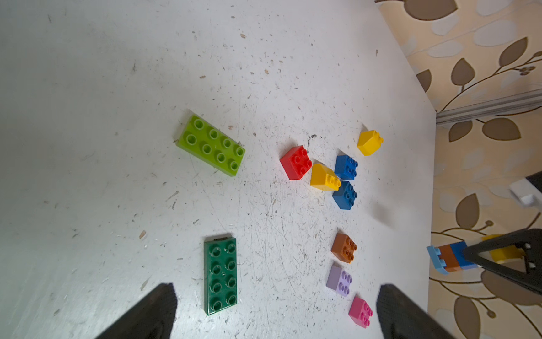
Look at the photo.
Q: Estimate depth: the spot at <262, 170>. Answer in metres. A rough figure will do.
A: Somewhere near 0.26 m.
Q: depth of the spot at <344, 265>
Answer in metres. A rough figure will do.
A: Looks like 0.35 m.
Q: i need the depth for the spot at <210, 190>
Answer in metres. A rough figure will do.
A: I'd say 0.22 m.
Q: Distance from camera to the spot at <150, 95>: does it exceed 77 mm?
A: Yes
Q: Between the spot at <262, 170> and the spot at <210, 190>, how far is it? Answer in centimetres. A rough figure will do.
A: 7 cm
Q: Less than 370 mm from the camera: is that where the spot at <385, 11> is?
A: No
